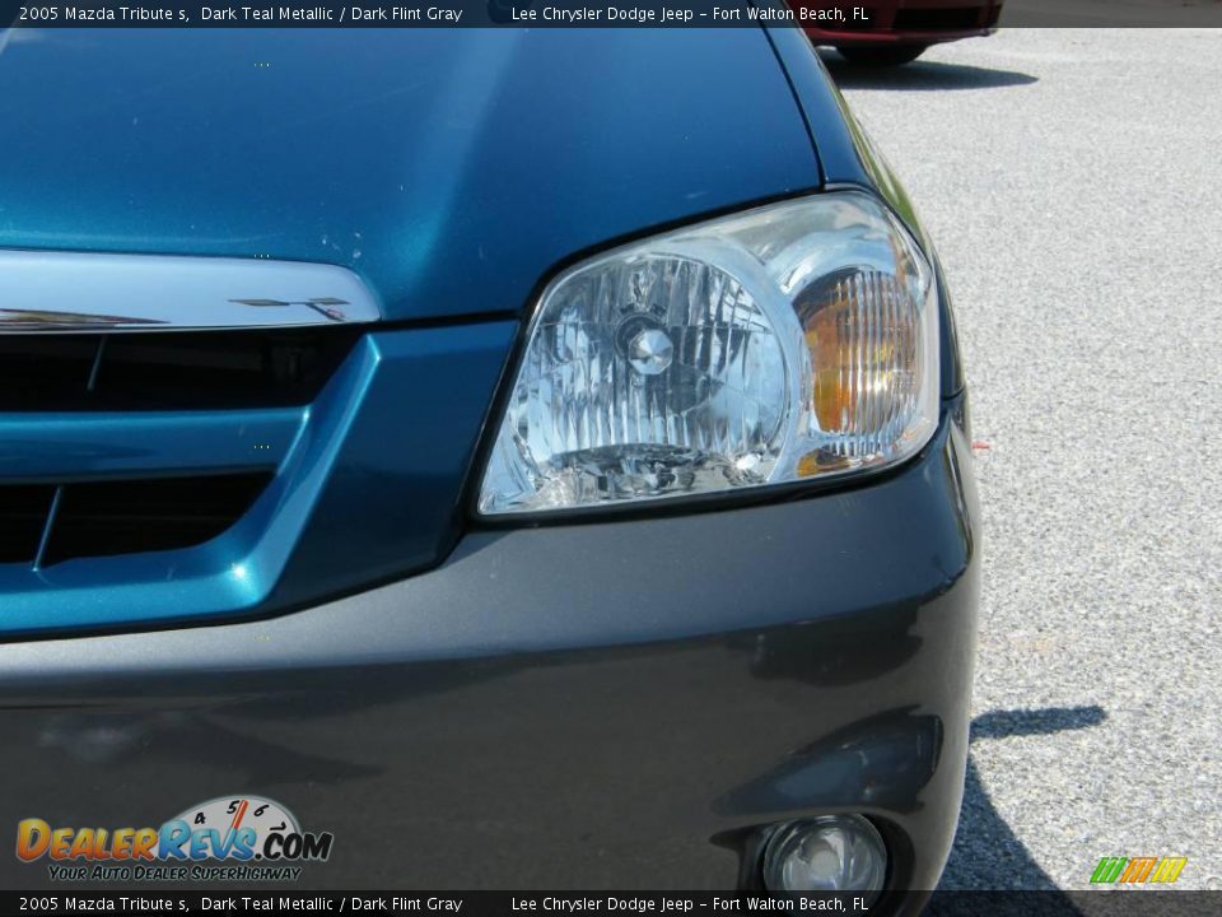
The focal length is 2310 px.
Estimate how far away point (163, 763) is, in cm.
173.5
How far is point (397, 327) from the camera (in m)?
1.782
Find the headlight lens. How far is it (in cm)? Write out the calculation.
Position in the image: (723, 363)
Endpoints: (498, 436), (933, 294)
Size in the image = √((933 − 498)² + (436 − 294)²) = 458 px
Actual size ≈ 37.3 cm
Distance = focal length × actual size / size in the image = 2310 × 37.3 / 458 = 188.1 cm
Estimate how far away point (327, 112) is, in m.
1.937
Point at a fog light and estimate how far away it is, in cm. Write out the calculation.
Position in the image: (826, 856)
Endpoints: (764, 857), (886, 856)
Size in the image = √((886 − 764)² + (857 − 856)²) = 122 px
Actual size ≈ 9.9 cm
Distance = focal length × actual size / size in the image = 2310 × 9.9 / 122 = 187.5 cm
